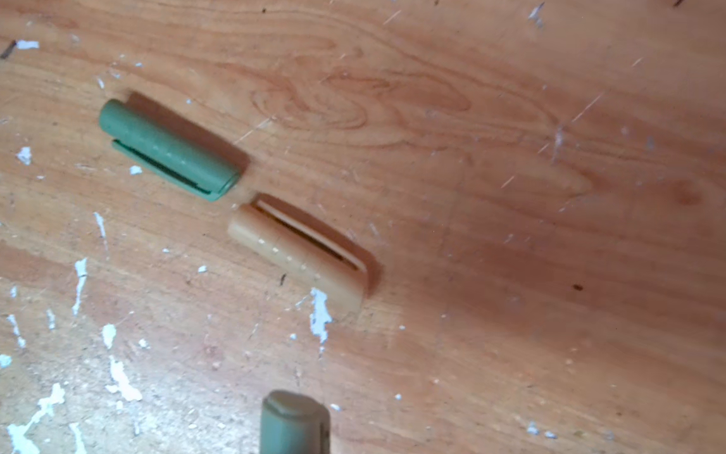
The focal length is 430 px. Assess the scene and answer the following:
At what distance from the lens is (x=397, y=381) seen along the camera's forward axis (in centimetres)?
17.1

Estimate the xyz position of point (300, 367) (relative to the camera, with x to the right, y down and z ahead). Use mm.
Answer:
(-26, 53, 169)

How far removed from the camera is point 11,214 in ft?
0.53

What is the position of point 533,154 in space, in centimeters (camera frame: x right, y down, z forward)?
(6.0, -2.5, 17.2)

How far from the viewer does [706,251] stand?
176mm

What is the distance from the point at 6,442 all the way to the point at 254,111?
17.6cm

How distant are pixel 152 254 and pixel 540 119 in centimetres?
15.8

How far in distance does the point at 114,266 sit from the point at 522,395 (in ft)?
0.56

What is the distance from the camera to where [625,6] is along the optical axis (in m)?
0.17

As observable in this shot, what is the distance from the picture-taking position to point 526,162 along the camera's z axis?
0.564 ft

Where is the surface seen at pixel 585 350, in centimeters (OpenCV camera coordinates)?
(8.1, 4.4, 17.4)

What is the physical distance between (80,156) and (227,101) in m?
0.07

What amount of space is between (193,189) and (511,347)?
0.445ft

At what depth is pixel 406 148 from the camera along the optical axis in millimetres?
170

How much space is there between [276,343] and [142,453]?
2.96 inches

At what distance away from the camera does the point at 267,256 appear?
0.16 meters

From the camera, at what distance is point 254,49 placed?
0.17 meters

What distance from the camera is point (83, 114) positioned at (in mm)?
163
